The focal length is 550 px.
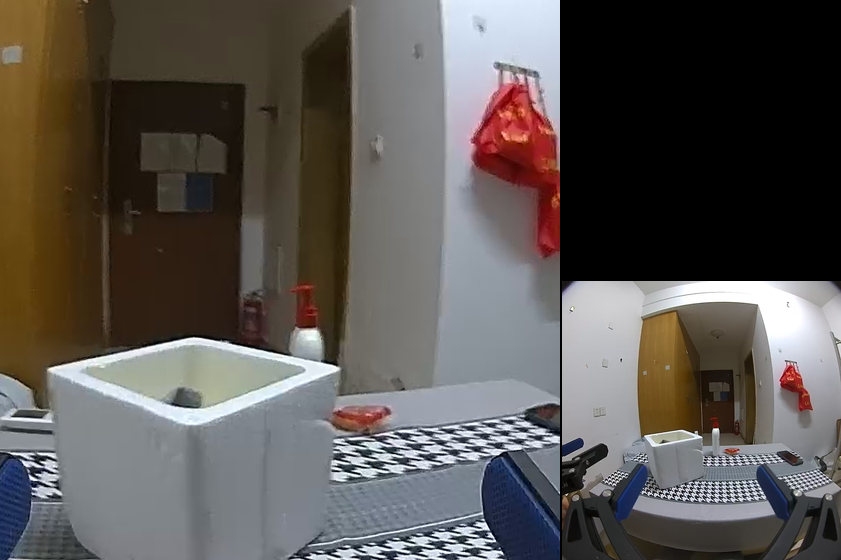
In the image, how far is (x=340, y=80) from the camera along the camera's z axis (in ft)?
9.722

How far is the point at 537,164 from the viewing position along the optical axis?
161.6 centimetres

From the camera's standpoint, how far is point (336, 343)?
3.166 metres

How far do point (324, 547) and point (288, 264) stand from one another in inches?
121.14

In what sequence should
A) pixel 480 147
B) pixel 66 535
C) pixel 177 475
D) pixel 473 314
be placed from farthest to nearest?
pixel 473 314 → pixel 480 147 → pixel 66 535 → pixel 177 475

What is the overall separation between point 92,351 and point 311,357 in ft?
9.021

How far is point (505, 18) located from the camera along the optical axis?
5.492 feet

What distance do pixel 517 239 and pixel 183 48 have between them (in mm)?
3150

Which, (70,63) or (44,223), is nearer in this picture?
(44,223)

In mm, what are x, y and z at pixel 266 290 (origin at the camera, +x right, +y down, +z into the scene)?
(-103, 84, 4130)

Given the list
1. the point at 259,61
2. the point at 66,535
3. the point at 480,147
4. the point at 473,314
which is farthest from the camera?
the point at 259,61

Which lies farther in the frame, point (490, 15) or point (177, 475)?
point (490, 15)

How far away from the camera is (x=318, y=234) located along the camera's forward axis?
3213 millimetres

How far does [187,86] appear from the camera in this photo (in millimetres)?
3988

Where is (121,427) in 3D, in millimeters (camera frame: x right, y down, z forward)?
(-108, 100, 354)

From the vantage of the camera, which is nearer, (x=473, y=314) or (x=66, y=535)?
(x=66, y=535)

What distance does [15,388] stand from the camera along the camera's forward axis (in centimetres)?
145.5

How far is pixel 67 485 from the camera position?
412 millimetres

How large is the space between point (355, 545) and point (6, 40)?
164.0 centimetres

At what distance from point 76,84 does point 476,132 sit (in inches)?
66.88

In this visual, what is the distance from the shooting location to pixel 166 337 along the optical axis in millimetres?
4156

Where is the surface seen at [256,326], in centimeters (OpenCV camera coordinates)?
(-17.7, 34.6, 412.9)

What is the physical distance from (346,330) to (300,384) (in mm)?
2164
